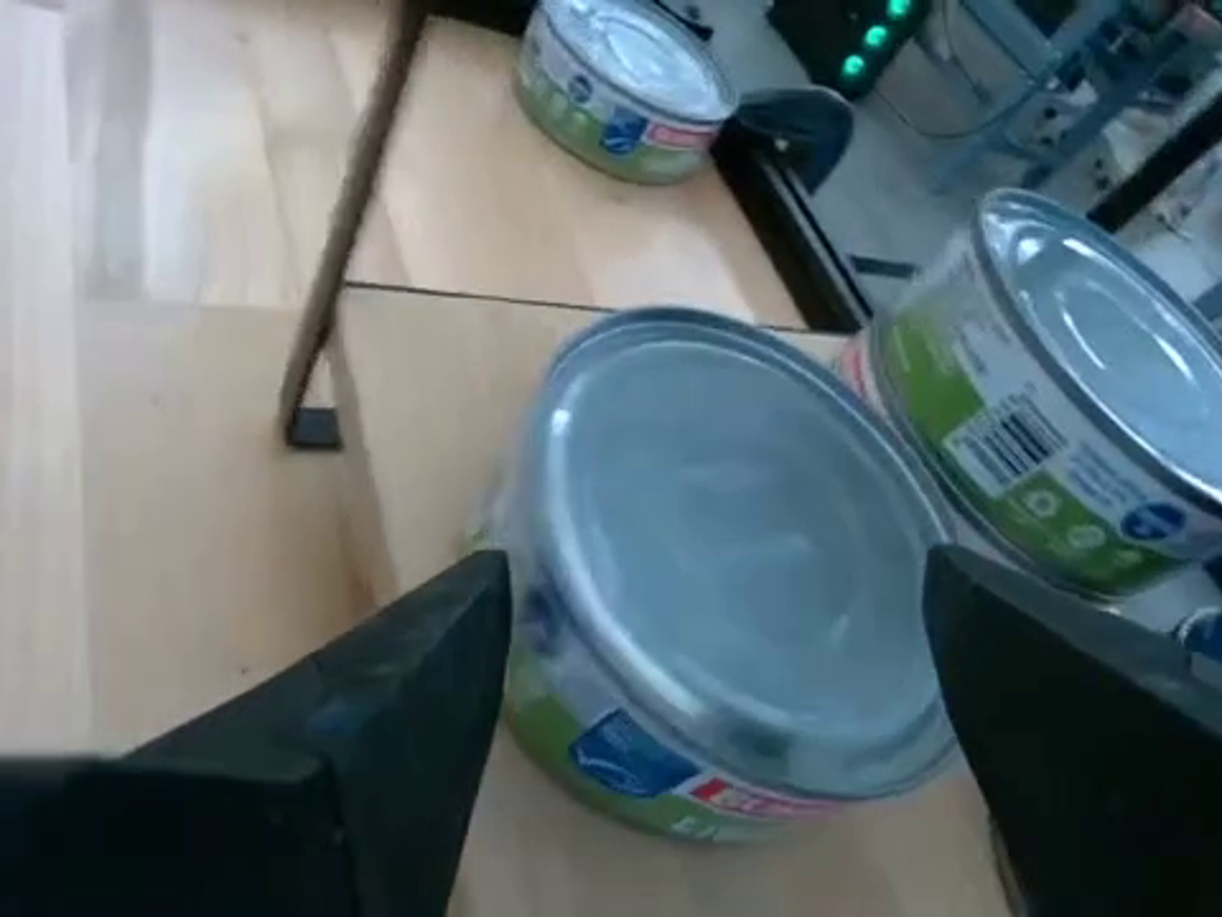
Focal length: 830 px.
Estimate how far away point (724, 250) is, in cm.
33.1
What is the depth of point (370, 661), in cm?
7.4
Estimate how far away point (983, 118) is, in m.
2.987
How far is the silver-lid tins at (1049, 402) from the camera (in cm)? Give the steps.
Actual span ≈ 7.7 cm
Edges: (914, 276), (1216, 557)
Apparent span = sqrt((1216 - 914)^2 + (557 - 276)^2) = 413 px
Distance = focal length * actual span / apparent span = 830 * 7.7 / 413 = 15.5 cm
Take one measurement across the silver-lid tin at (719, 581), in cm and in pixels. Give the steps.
Actual span ≈ 8.8 cm
Edges: (707, 313), (732, 840)
Apparent span = sqrt((732 - 707)^2 + (840 - 313)^2) = 528 px
